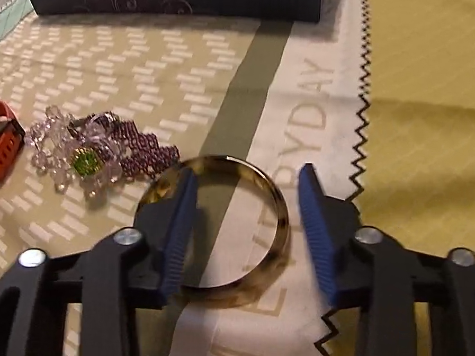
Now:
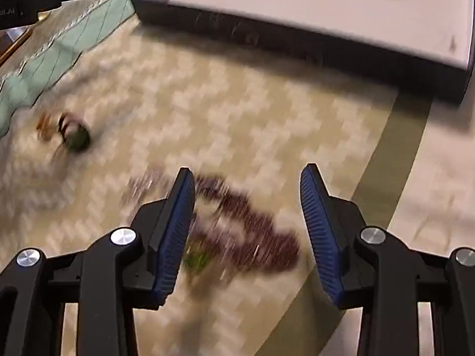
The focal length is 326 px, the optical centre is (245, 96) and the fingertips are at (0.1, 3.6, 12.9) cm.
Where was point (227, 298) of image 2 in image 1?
[121, 203]
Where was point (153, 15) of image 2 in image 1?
[49, 6]
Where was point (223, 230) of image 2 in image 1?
[112, 146]
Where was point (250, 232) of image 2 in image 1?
[136, 147]
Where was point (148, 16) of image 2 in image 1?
[45, 8]
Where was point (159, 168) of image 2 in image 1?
[56, 113]
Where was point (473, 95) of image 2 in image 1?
[334, 14]
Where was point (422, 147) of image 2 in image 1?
[285, 54]
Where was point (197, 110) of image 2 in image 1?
[87, 66]
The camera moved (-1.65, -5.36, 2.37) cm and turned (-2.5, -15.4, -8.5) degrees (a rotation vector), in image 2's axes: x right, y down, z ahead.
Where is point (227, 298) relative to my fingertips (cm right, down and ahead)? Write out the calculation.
Match in image 1: (121, 203)
Lens distortion: too large to triangulate
Estimated depth ≈ 12.5 cm
Right of the camera ≈ -0.8 cm
Down from the camera ≈ 9.0 cm
Offset = (right, down, depth) - fingertips = (-0.8, 9.0, 12.5) - (0.1, 3.6, 12.9) = (-0.9, 5.4, -0.4) cm
Between the fingers? no
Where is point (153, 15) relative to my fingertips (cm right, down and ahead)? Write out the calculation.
Match in image 1: (49, 6)
Lens distortion: too large to triangulate
Estimated depth ≈ 29.3 cm
Right of the camera ≈ -8.7 cm
Down from the camera ≈ -7.7 cm
Offset = (right, down, depth) - fingertips = (-8.7, -7.7, 29.3) - (0.1, 3.6, 12.9) = (-8.8, -11.3, 16.4) cm
Between the fingers? no
